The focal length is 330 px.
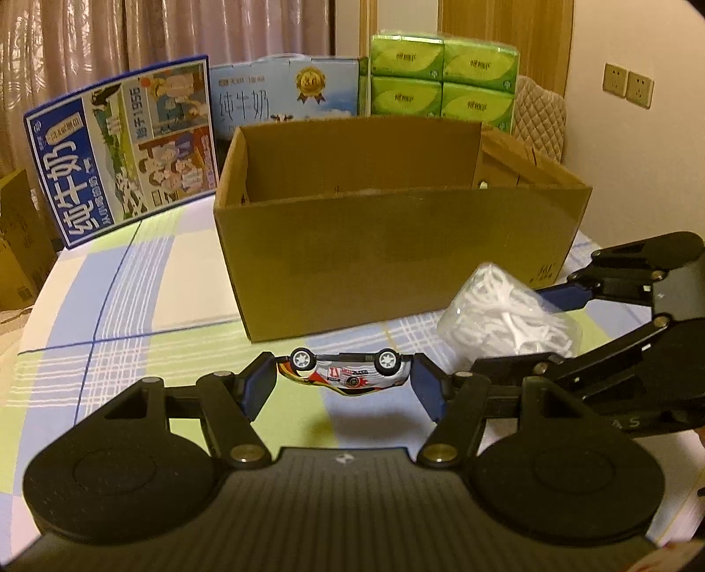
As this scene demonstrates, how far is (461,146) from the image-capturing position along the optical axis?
16.23 inches

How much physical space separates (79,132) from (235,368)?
1.237 ft

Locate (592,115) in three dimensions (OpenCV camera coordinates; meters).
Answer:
(0.726, -0.478, 0.661)

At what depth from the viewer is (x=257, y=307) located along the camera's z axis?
0.24 meters

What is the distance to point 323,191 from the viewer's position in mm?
415

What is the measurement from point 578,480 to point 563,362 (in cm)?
9.9

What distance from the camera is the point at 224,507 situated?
4.4cm

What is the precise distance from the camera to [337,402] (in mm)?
228

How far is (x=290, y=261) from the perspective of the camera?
0.22 m

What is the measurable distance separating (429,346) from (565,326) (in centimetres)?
12.4

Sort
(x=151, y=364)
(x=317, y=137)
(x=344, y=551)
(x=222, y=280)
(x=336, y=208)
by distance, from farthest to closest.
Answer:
(x=317, y=137) → (x=222, y=280) → (x=151, y=364) → (x=336, y=208) → (x=344, y=551)

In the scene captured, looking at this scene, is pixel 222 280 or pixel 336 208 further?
pixel 222 280

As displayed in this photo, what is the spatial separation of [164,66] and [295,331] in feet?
1.27

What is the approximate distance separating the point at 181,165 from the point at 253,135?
0.15 metres

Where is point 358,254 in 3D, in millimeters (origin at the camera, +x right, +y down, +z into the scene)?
(10, -18, 229)

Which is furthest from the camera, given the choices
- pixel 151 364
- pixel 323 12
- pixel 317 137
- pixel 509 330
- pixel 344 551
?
pixel 323 12

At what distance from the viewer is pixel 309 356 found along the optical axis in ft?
0.46

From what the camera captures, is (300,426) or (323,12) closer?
(300,426)

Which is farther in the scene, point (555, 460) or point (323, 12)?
point (323, 12)

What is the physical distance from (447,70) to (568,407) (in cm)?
56.5

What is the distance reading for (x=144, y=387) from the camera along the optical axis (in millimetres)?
82

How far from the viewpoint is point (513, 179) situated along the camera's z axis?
35.8cm

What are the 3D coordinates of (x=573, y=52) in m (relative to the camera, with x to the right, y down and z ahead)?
(0.693, -0.687, 0.625)
